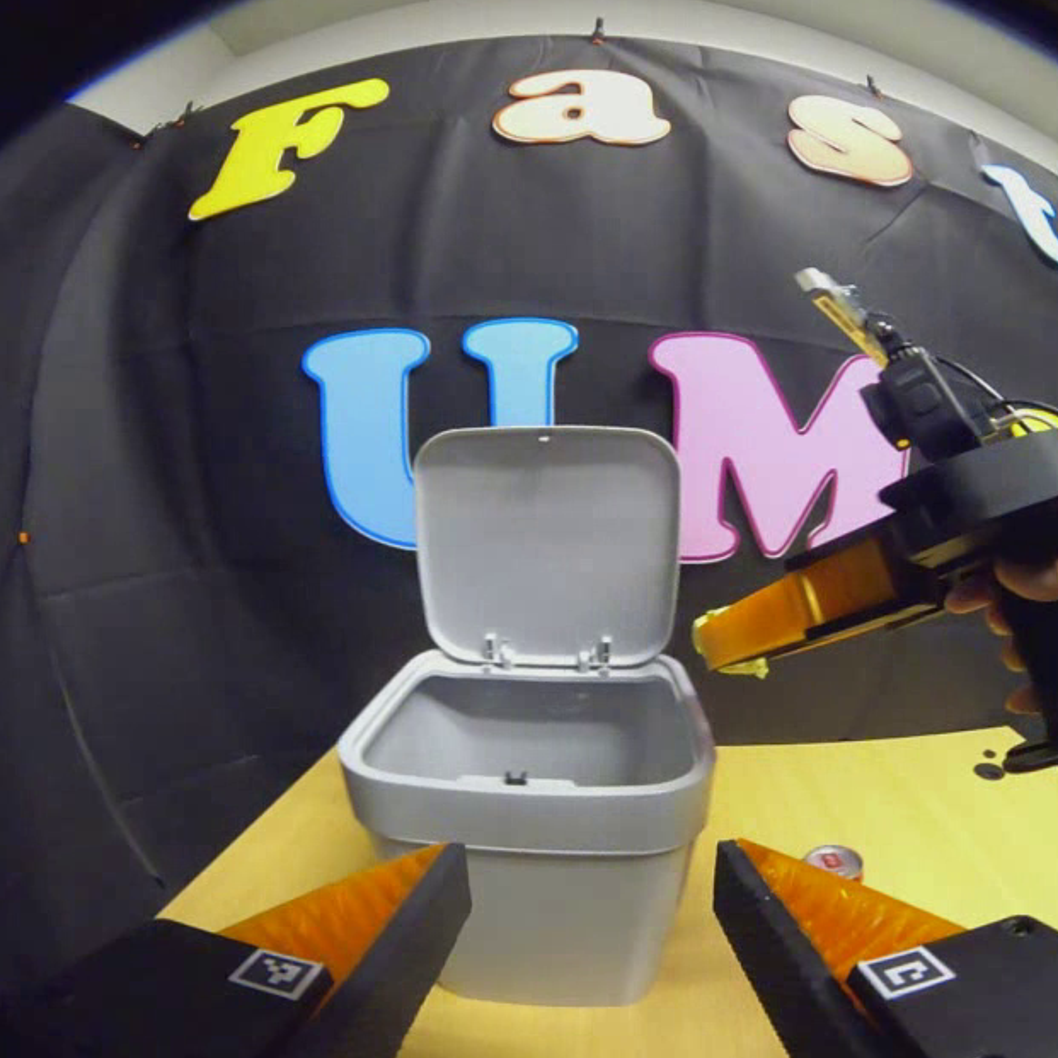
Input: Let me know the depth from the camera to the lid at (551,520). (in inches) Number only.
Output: 15
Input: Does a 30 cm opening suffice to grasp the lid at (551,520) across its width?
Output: Yes.
